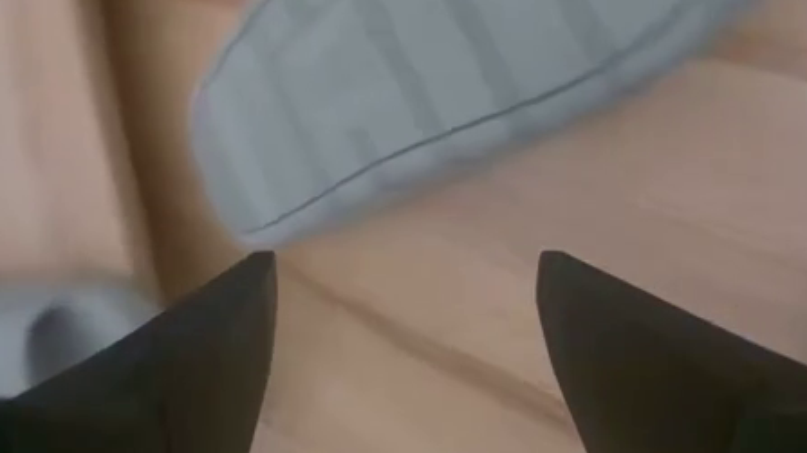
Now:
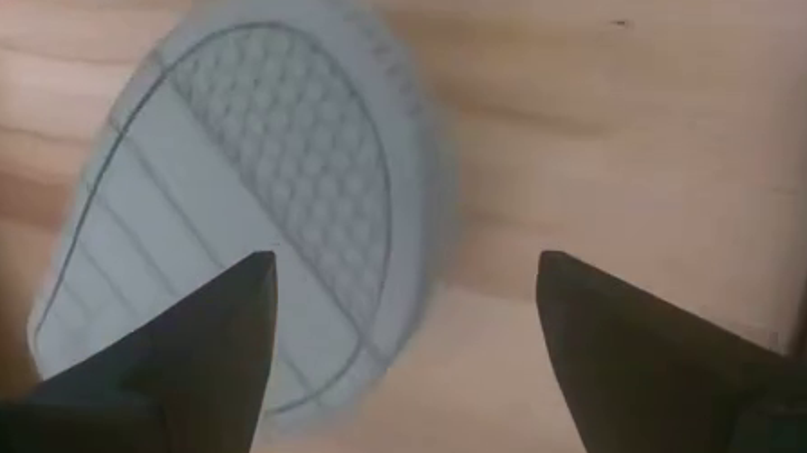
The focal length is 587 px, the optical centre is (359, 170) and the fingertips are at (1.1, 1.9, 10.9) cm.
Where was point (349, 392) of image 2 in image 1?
[662, 60]
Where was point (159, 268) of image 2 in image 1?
out of view
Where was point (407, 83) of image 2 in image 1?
out of view
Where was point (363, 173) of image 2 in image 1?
out of view
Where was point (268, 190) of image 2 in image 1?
out of view
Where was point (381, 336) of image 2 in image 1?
out of view
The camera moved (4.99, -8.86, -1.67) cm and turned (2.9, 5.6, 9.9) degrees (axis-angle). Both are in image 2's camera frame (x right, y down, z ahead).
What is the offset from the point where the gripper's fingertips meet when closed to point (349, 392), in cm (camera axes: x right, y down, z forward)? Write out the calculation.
In image 1: (662, 60)
Lens distortion: small
Corrected for the turn = (662, 60) rotated by (-2.9, -5.6, -9.9) degrees = (571, 51)
Parallax in y = 51 - 392 = -341 px
Pixels from centre = 51 - 170 = -119 px
Depth = (focal length × move down - pixels from centre × move ahead) / parallax = (587 × (-8.86) - (-119) × (-1.67)) / (-341) = (-5200.82 - 198.73) / (-341) = -5399.55 / (-341) = 15.8 cm
Right of the camera = (x - centre x) × depth / focal length = (349 - 359) × 15.8 / 587 = -0.3 cm
Down from the camera = (y - centre y) × depth / focal length = (392 - 170) × 15.8 / 587 = 6.0 cm
Offset = (right, down, depth) - fingertips = (-0.3, 6.0, 15.8) - (1.1, 1.9, 10.9) = (-1.4, 4.1, 4.9) cm
Would closing now pinch that exact spot? no
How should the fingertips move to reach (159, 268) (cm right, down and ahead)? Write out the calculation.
In image 1: out of view, so can't triangulate
Depth by eye ≈ 17.0 cm
Right of the camera = (x - centre x) × depth / focal length = (159 - 359) × 17.0 / 587 = -5.8 cm
Down from the camera = (y - centre y) × depth / focal length = (268 - 170) × 17.0 / 587 = 2.8 cm
Offset = (right, down, depth) - fingertips = (-5.8, 2.8, 17.0) - (1.1, 1.9, 10.9) = (-6.9, 0.9, 6.1) cm
Would closing now pinch that exact spot? no
